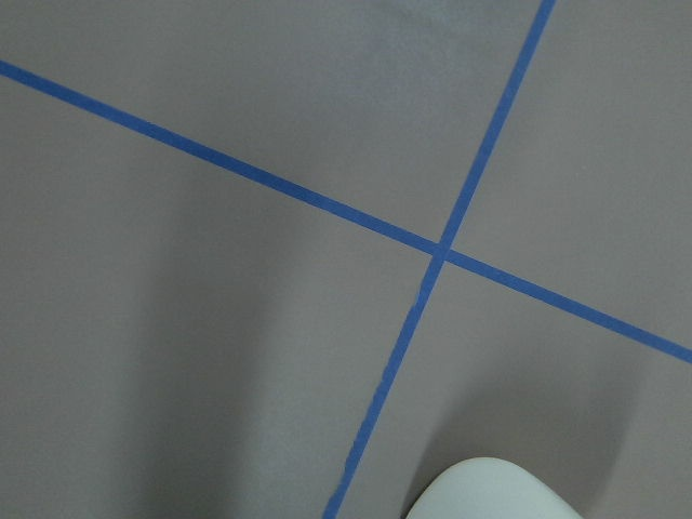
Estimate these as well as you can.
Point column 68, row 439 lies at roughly 0.372 metres from the camera.
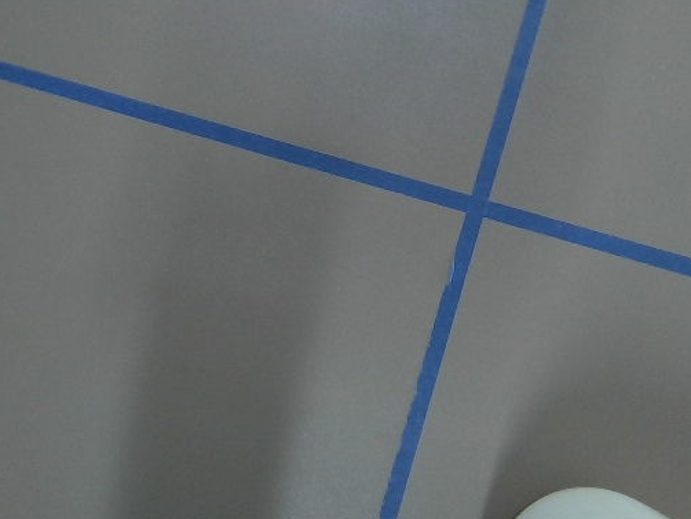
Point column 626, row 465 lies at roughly 0.355 metres from the camera.
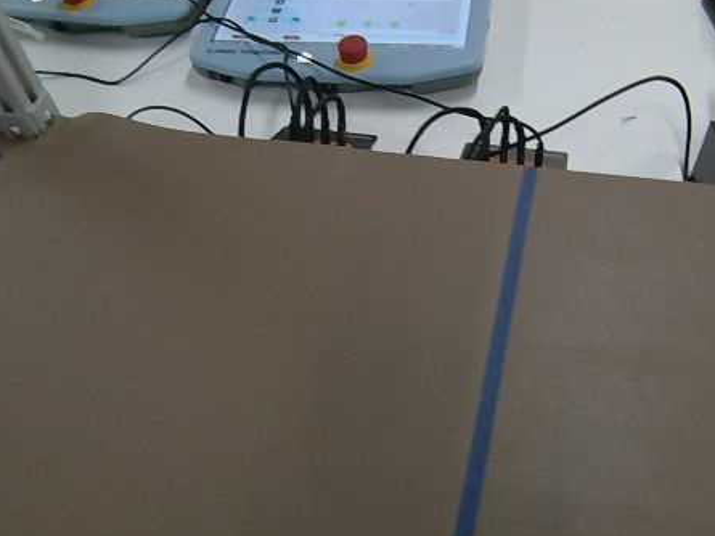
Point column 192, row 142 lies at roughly 0.582 metres from the camera.
